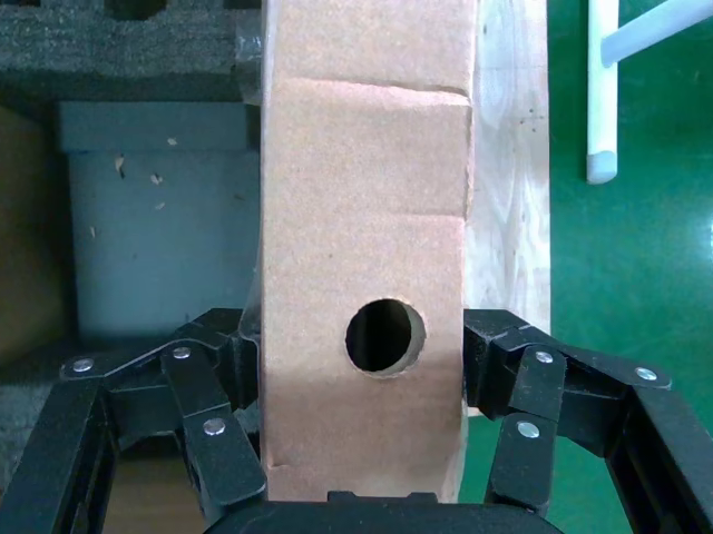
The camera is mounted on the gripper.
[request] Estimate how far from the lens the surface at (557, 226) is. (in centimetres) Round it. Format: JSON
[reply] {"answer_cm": 114}
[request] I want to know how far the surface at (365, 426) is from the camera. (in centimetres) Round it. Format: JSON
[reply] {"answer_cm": 12}
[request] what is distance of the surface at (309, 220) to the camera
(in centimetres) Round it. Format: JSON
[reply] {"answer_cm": 12}
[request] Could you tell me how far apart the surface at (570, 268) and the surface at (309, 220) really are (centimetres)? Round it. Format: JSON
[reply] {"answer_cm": 117}
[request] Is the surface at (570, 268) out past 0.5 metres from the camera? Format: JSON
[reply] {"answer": true}
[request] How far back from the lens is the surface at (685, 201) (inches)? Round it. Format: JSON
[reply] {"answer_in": 47}
